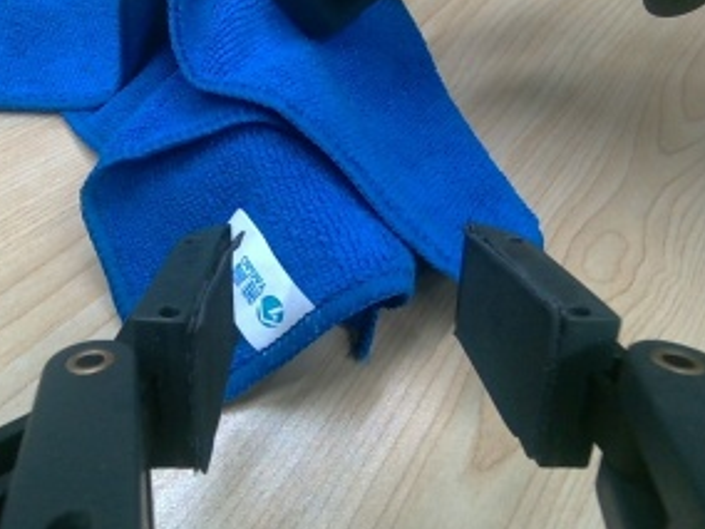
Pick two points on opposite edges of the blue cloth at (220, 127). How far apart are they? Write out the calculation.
Real size ≈ 12.7 cm
Edge pixels: (84, 215), (407, 9)
Apparent size = √((407 - 84)² + (215 - 9)²) = 383 px
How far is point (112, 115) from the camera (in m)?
0.191
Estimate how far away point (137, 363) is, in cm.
6.9
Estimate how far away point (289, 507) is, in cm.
13.0
